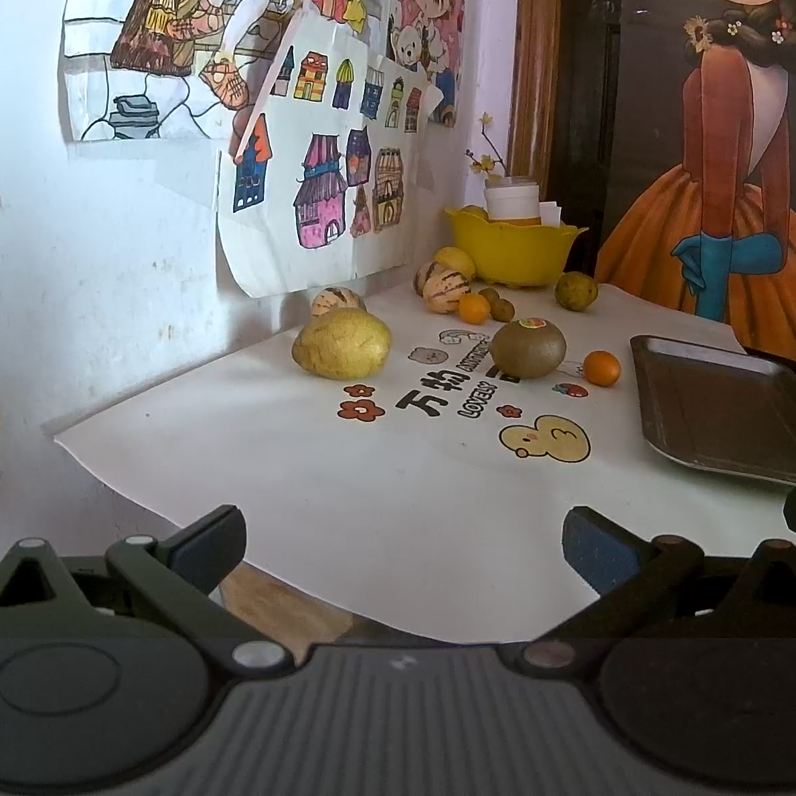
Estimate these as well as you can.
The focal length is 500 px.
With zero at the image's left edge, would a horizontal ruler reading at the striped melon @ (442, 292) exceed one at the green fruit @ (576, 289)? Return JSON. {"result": "no"}
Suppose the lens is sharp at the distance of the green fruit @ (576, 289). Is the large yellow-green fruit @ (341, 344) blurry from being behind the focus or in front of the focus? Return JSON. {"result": "in front of the focus"}
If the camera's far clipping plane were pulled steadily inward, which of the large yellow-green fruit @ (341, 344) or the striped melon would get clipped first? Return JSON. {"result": "the striped melon"}
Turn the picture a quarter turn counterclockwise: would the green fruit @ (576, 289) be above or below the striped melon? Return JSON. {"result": "above"}
